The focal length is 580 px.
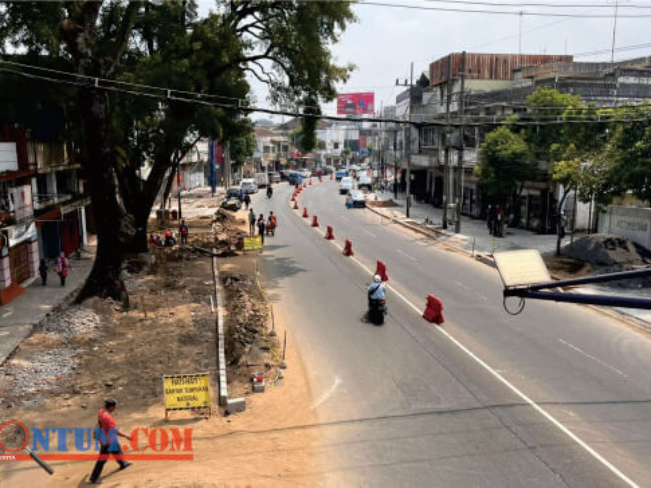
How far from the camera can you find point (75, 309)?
1831 centimetres

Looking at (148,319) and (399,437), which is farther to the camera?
(148,319)

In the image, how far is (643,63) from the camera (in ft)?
140

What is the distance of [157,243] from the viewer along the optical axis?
32.9 metres

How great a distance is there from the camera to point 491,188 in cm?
3406

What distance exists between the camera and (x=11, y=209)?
21.2 m

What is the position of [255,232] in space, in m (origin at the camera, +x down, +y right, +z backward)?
(-0.76, -4.63, -38.43)

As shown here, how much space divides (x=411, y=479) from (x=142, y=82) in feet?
67.0

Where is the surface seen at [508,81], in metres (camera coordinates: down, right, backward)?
(-14.56, 16.28, -52.38)

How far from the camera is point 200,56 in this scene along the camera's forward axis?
25.3 m

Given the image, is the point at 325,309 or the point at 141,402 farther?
the point at 325,309

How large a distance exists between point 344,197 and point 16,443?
192 feet

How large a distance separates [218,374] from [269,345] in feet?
7.29

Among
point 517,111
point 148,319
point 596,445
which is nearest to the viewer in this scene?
point 596,445

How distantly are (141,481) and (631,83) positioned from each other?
1553 inches

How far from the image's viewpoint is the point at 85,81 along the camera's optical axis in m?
18.9

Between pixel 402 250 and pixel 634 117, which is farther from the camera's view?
pixel 402 250

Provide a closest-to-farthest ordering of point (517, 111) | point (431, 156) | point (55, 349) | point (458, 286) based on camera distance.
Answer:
point (55, 349)
point (458, 286)
point (517, 111)
point (431, 156)

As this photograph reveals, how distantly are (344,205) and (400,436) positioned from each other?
4813cm

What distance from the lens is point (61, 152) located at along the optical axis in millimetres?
26940

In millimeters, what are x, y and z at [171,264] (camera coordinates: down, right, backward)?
(998, -7408, -27749)

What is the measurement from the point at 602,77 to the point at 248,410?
3696 centimetres

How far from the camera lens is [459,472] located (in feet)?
30.4
